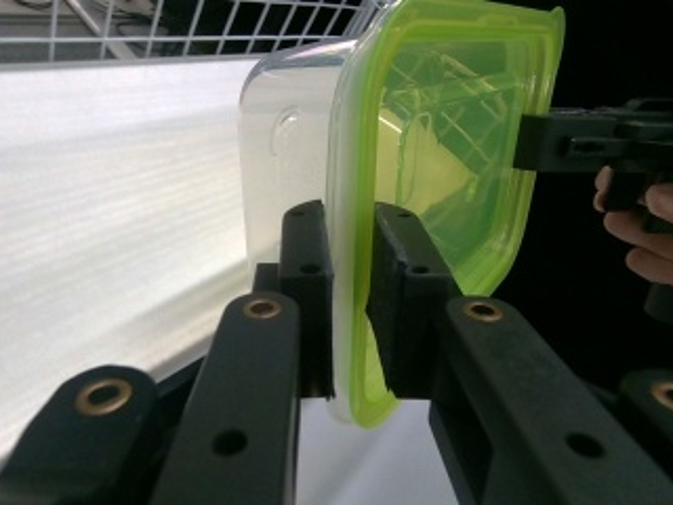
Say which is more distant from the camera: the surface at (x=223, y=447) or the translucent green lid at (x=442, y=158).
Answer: the translucent green lid at (x=442, y=158)
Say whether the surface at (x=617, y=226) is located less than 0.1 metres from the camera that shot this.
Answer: no
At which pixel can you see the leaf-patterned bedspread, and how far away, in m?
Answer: not in this picture
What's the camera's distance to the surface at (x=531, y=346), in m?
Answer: ~0.069 metres
